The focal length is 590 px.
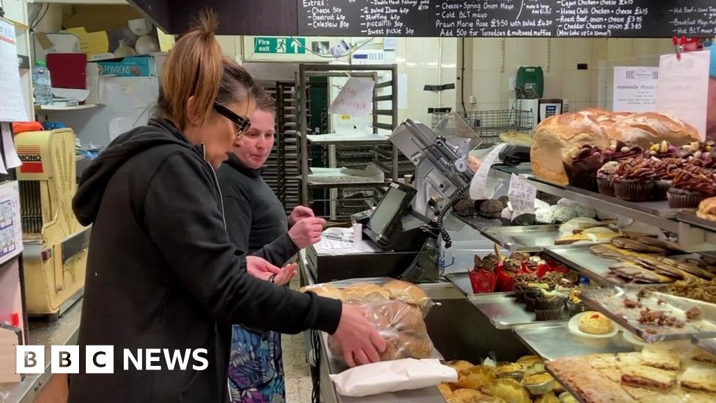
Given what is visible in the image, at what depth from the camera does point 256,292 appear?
1213mm

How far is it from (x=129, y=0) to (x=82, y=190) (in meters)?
1.42

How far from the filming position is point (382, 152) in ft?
15.1

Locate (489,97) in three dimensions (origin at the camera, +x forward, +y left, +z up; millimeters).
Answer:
(5809, -1299, 1029)

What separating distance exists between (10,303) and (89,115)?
97.5 inches

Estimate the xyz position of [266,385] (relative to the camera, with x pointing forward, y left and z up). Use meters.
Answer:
(2.18, 0.34, -0.69)

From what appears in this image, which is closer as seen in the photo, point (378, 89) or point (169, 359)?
point (169, 359)

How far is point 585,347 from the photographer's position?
5.70 ft

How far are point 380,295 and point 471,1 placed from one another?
2.39 m

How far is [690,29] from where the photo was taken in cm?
371

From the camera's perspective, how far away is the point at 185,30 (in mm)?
3291

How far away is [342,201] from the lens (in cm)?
523

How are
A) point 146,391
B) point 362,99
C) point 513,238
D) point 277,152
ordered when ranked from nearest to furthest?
point 146,391
point 513,238
point 362,99
point 277,152

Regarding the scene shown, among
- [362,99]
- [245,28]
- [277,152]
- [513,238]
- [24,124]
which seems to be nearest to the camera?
[513,238]

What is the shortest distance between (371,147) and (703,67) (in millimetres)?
3707

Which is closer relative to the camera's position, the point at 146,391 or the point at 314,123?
the point at 146,391

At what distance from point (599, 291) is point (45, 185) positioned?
2.15 metres

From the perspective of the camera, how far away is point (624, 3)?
12.0 ft

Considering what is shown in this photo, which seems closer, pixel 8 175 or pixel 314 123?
pixel 8 175

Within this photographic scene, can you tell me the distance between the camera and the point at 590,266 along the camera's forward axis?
61.5 inches

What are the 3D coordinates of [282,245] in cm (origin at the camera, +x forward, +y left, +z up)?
(203, 26, -15)

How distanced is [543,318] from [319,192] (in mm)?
3870

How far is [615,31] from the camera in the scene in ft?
12.1
